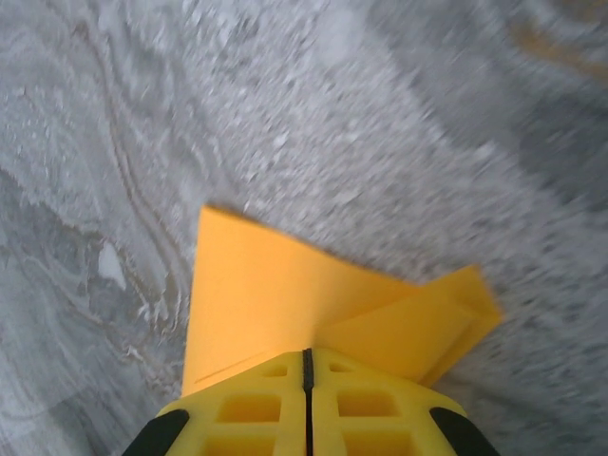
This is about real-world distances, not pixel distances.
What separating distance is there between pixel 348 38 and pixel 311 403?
7.3 centimetres

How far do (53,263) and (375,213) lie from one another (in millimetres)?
180

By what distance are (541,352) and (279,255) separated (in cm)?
6.0

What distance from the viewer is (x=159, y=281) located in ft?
0.438

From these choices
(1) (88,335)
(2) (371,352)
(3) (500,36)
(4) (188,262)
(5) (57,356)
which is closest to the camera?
(3) (500,36)

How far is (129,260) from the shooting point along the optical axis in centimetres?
14.3

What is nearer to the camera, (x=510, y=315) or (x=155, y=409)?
(x=510, y=315)

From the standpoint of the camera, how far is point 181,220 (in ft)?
0.396

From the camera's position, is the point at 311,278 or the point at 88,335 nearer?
the point at 311,278

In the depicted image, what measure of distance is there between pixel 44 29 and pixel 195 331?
14.4 cm

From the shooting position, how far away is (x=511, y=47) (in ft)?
0.202

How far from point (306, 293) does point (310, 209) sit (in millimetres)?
21

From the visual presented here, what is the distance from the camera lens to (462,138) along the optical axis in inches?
2.69

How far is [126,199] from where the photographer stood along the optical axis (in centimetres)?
13.8

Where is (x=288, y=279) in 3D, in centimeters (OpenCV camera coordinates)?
(-0.4, 1.3, 9.5)

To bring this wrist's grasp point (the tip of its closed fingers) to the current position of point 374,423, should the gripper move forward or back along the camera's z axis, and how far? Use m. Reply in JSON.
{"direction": "back", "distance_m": 0.034}

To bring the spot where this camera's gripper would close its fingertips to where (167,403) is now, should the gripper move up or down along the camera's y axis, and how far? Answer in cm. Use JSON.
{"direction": "down", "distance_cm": 3.3}

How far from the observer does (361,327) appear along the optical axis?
0.277 ft

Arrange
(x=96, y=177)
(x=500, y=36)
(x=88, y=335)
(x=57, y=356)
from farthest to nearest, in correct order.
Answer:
(x=57, y=356) > (x=88, y=335) > (x=96, y=177) > (x=500, y=36)

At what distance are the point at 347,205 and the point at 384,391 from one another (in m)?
0.039

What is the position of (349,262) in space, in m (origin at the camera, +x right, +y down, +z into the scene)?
(0.010, 0.008, 0.086)

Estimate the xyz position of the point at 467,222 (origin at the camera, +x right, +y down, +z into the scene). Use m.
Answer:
(0.031, -0.001, 0.070)

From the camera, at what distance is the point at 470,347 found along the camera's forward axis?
0.239 feet

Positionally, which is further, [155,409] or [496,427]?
[155,409]

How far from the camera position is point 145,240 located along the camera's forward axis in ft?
0.442

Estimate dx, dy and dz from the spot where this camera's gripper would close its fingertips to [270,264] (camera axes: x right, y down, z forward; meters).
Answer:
(-0.010, -0.026, 0.005)

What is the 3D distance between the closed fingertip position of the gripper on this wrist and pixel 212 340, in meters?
0.038
